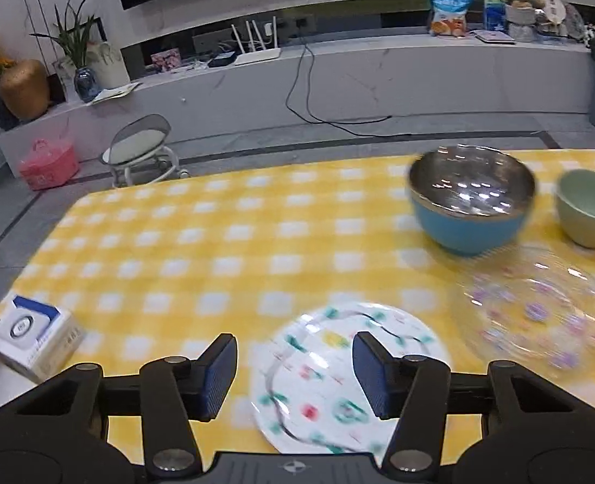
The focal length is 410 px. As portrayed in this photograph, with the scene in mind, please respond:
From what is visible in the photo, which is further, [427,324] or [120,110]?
[120,110]

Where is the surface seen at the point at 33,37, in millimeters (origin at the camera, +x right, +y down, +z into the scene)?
(-1417, -1107, 1635)

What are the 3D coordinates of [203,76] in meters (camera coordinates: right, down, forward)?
(-0.389, -0.688, 1.554)

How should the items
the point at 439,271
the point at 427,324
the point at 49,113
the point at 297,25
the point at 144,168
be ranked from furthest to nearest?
the point at 49,113
the point at 297,25
the point at 144,168
the point at 439,271
the point at 427,324

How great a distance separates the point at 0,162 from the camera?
196.8 centimetres

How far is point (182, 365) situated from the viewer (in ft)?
0.32

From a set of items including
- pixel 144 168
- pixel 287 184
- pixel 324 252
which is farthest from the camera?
pixel 144 168

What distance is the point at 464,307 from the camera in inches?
12.13

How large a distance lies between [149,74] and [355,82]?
1026mm

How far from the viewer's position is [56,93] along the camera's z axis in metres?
1.85

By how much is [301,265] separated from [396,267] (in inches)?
3.52

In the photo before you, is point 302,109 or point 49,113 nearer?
point 302,109

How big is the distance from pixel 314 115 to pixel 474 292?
1418 mm

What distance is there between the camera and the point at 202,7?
1.58 metres

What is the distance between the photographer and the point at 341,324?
0.32 m

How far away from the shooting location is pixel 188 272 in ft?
1.33

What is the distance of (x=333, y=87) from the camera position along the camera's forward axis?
5.035ft

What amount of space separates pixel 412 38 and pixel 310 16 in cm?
44.9

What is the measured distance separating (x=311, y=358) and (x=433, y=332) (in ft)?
0.32

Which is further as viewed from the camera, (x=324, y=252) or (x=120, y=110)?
(x=120, y=110)

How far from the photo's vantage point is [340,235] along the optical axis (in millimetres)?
411

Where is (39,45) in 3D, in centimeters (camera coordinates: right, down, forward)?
(-138.2, -105.7, 166.6)

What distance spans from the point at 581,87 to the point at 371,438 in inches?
70.07
